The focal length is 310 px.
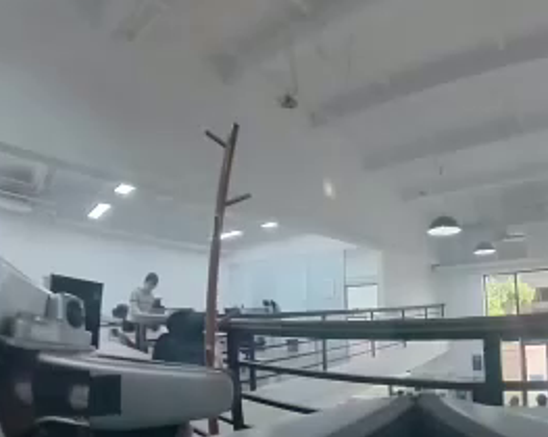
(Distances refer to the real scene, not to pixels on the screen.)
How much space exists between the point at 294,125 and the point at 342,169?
1.122 metres

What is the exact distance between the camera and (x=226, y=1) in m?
2.858

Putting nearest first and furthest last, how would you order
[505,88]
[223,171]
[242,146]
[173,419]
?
1. [173,419]
2. [223,171]
3. [505,88]
4. [242,146]

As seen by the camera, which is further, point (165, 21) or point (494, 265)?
point (494, 265)

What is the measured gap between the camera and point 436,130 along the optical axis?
13.742ft

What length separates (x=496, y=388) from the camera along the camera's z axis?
72.9cm

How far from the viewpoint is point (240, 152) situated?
457.1 cm

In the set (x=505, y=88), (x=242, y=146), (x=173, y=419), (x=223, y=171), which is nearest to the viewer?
(x=173, y=419)

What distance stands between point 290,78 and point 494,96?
2.590 m

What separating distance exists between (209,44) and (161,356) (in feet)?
9.869

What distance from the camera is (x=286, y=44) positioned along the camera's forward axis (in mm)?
3296

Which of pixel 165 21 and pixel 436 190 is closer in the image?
pixel 165 21

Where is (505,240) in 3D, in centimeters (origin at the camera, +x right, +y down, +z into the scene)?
(457.0, 40.2, 516.3)

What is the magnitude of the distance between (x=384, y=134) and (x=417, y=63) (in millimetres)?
1398

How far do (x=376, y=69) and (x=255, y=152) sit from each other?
6.542 feet

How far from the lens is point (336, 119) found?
4.268 metres

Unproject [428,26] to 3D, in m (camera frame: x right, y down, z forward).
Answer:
(1.360, -2.017, 2.691)

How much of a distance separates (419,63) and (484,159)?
2.157 metres

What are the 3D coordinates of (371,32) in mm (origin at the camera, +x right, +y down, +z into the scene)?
(847, -1949, 2955)

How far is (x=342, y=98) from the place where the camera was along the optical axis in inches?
161.88

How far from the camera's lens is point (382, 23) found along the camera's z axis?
9.272 ft

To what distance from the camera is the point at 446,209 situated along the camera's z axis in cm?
549.0
